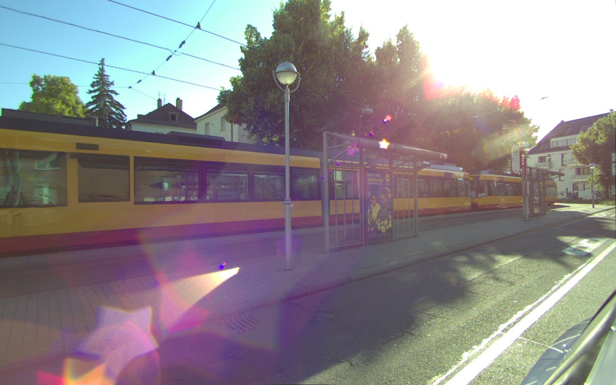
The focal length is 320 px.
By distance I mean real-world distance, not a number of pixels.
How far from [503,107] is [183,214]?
3460cm

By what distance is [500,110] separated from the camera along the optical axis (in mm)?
32726

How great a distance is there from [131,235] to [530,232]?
13297 mm

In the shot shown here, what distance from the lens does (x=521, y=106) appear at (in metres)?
35.8

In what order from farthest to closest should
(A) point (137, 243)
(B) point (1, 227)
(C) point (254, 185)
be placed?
(C) point (254, 185) → (A) point (137, 243) → (B) point (1, 227)

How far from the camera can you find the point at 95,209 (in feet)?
27.1

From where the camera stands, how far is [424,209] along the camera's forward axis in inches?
740

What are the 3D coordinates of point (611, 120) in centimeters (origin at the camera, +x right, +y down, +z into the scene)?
(3982, -851, 4115)

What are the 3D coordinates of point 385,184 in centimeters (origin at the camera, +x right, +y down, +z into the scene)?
(224, -12, 880)

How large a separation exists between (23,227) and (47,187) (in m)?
0.99

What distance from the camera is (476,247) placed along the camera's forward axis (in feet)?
27.8

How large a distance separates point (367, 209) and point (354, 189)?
2.09 feet

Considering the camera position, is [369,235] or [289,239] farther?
[289,239]

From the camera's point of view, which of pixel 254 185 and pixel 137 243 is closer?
pixel 137 243

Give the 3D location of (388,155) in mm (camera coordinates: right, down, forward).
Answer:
(2416, -922, 9149)

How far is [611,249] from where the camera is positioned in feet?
26.1

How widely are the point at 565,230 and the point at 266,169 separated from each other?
11.8 m

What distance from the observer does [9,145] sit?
726 centimetres

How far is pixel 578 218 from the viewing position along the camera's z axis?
16482mm

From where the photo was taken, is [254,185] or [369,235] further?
[254,185]

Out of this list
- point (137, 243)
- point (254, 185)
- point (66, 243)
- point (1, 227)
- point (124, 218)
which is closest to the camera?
point (1, 227)

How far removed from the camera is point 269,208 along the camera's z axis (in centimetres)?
1163

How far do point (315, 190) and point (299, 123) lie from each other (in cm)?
734
